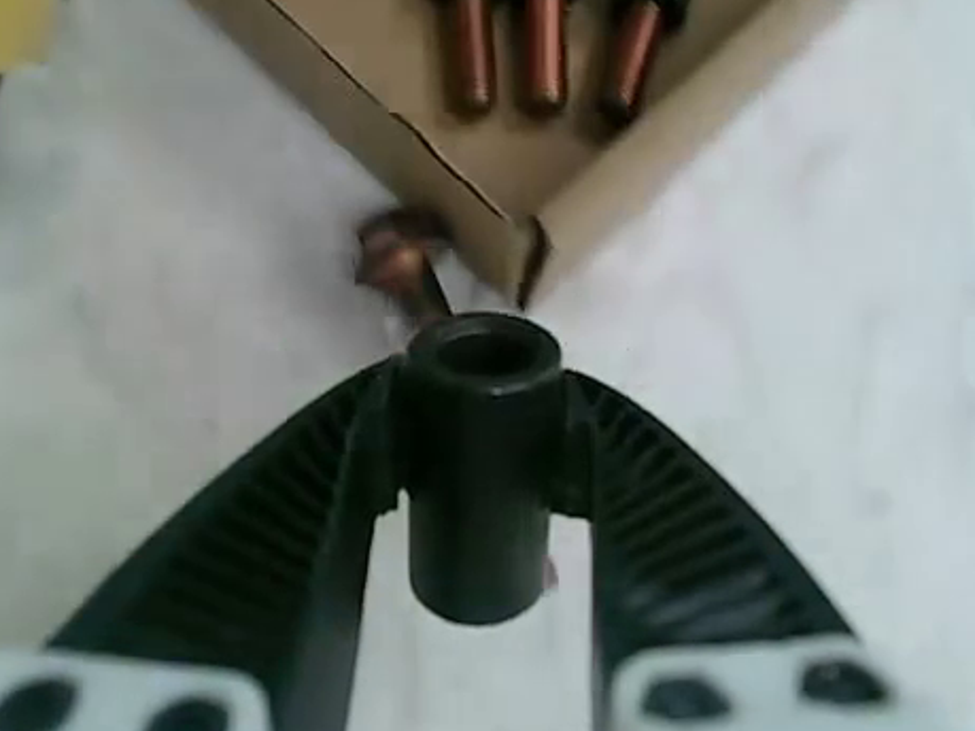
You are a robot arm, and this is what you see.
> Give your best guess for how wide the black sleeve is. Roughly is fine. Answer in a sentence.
The real width of the black sleeve is roughly 2 cm.
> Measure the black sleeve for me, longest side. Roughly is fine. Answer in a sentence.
The physical length of the black sleeve comes to roughly 4 cm.
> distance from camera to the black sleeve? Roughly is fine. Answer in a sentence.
From the viewpoint of this photo, the black sleeve is 12 cm away.
